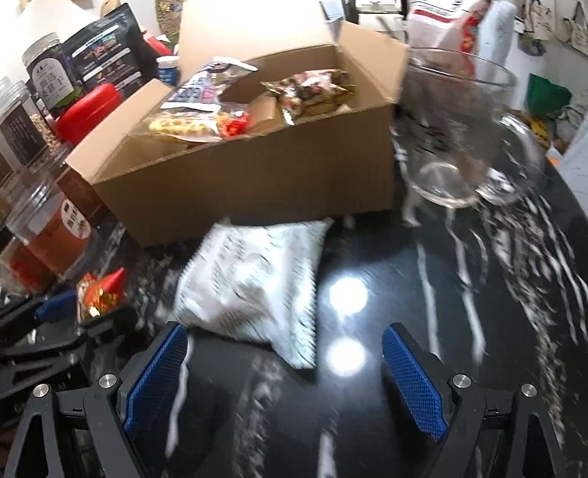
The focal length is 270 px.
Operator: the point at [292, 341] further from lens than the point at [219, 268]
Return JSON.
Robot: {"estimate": false}
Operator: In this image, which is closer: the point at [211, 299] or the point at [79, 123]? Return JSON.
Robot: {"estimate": "point at [211, 299]"}
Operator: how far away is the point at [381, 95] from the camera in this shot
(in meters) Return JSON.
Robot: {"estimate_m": 0.150}
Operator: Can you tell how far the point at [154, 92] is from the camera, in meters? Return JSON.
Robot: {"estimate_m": 0.283}
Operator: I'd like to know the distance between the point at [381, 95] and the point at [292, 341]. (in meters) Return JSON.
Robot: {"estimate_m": 0.158}
